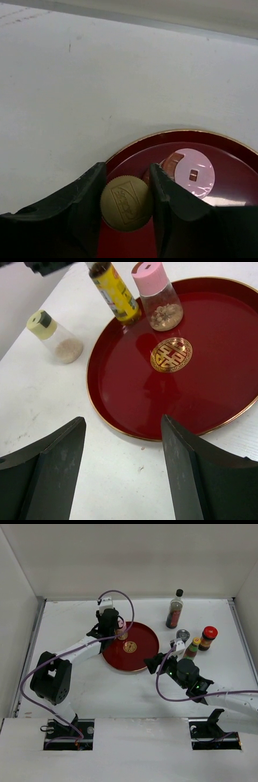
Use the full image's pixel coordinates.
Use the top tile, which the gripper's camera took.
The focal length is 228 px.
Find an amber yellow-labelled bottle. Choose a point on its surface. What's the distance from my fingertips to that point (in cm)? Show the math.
Where the fingertips would meet: pixel (127, 168), depth: about 14.9 cm
Amber yellow-labelled bottle: pixel (125, 205), depth: about 11.0 cm
Forward = object depth - fingertip depth = 11.0 - 14.9 = -3.9 cm
Right of the fingertips: about 0.0 cm
Down from the fingertips: about 1.4 cm
Straight-line distance = sqrt(forward^2 + right^2 + down^2) = sqrt((-3.9)^2 + 0.0^2 + 1.4^2) = 4.1 cm
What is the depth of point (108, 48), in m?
0.359
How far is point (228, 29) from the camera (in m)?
0.398
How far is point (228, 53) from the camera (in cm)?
37.7
